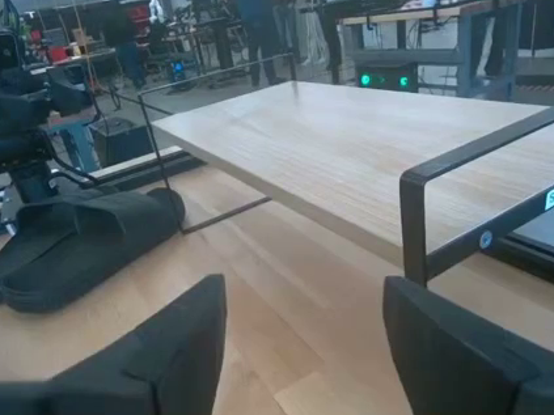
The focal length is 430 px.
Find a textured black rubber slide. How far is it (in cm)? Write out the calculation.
Location: (125, 221)
Edge pixels: (4, 297), (164, 192)
Span in the image = √((164 − 4)² + (297 − 192)²) = 191 px
Real span ≈ 22.2 cm
Distance from the camera = focal length × real span / span in the image = 430 × 22.2 / 191 = 50.0 cm
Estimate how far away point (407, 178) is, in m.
0.158
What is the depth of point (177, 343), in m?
0.070
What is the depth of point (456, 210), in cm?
18.7
